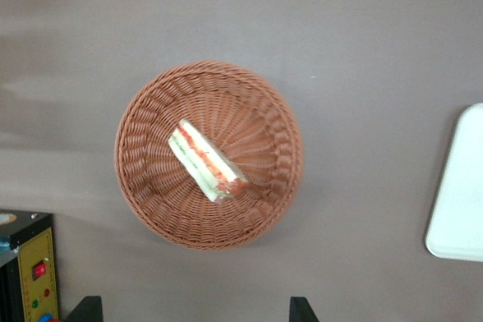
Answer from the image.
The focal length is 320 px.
How much does the wrist need to advance for the fingertips to be even with the round reddish-brown basket seen at column 146, row 204, in inches?
Answer: Something like 14.8 inches.
Measure how far the black appliance seen at column 6, row 278 is from the gripper's fingertips. Report lengths in inches.
Answer: That's about 17.6 inches.
Quick sanity check: is the sandwich seen at column 204, row 161 closer than 17 inches to the end effector tips?
Answer: yes
Left of the end effector or right of it, where's the round reddish-brown basket seen at column 146, row 204?
Answer: Looks like left.
